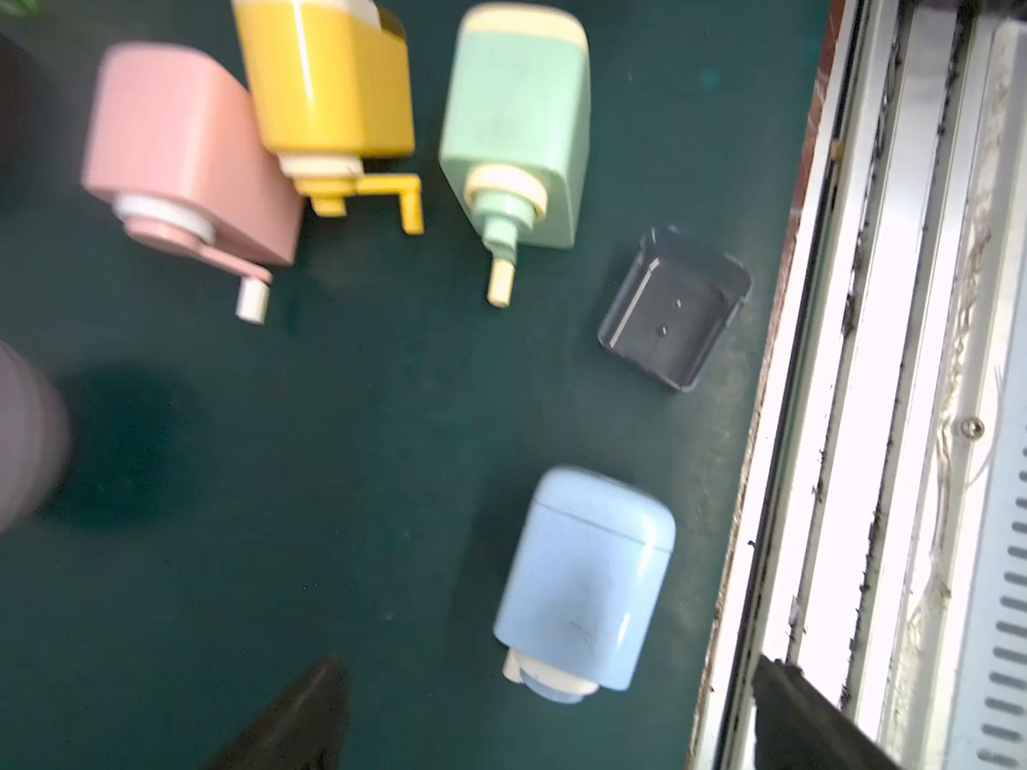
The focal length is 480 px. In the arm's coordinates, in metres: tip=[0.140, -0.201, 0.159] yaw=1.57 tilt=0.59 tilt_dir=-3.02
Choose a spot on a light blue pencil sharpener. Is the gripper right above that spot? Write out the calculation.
Light blue pencil sharpener: at (588, 569)
Going straight down, the gripper lands at: (573, 597)
Offset right in the image ≈ 0.005 m
Offset up in the image ≈ 0.009 m
Image right, in the arm's axes = (cos(yaw), sin(yaw)) = (cos(1.57), sin(1.57)) = (0.001, 1.000)
Image up, in the arm's axes = (-sin(yaw), cos(yaw)) = (-1.000, 0.001)
Move = offset right × image right + offset up × image up = 0.005 × (0.001, 1.000) + 0.009 × (-1.000, 0.001) = (-0.009, 0.005) m
New position = tip + move = (0.140, -0.201) + (-0.009, 0.005) = (0.131, -0.196) m
Length of the move = √((-0.009)² + 0.005²) = 0.010 m
Lined up (within 0.02 m)? 0.010 < 0.02, so yes
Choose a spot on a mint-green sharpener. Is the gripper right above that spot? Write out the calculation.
Mint-green sharpener: at (517, 127)
Going straight down, the gripper lands at: (573, 597)
Offset right in the image ≈ -0.021 m
Offset up in the image ≈ 0.164 m
Image right, in the arm's axes = (cos(yaw), sin(yaw)) = (cos(1.57), sin(1.57)) = (0.001, 1.000)
Image up, in the arm's axes = (-sin(yaw), cos(yaw)) = (-1.000, 0.001)
Move = offset right × image right + offset up × image up = -0.021 × (0.001, 1.000) + 0.164 × (-1.000, 0.001) = (-0.164, -0.021) m
New position = tip + move = (0.140, -0.201) + (-0.164, -0.021) = (-0.024, -0.222) m
Length of the move = √((-0.164)² + (-0.021)²) = 0.165 m
Lined up (within 0.02 m)? 0.165 ≥ 0.02, so no
